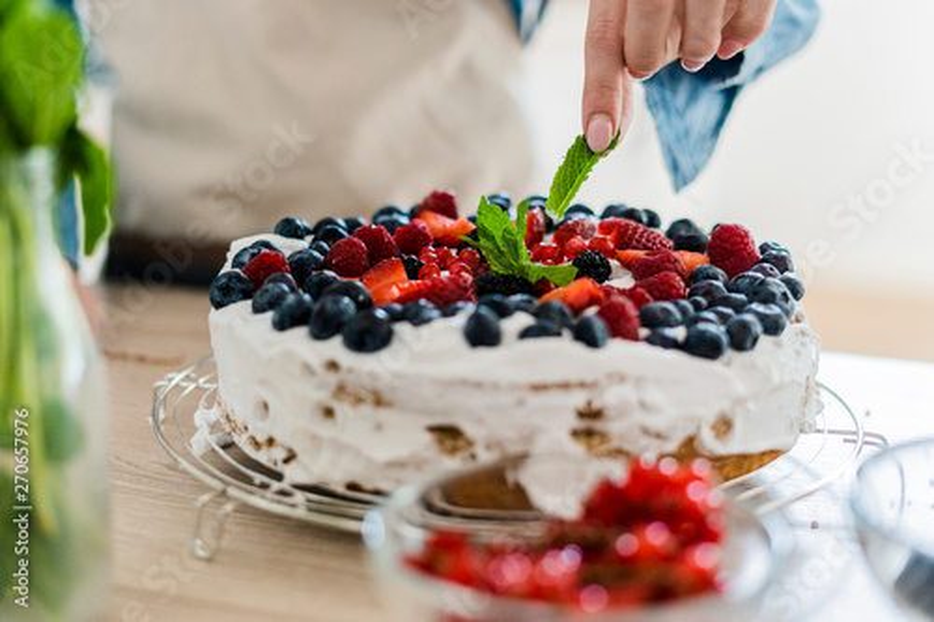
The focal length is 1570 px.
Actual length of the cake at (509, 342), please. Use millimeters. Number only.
236

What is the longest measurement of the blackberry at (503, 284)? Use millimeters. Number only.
23

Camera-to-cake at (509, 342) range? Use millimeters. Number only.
595

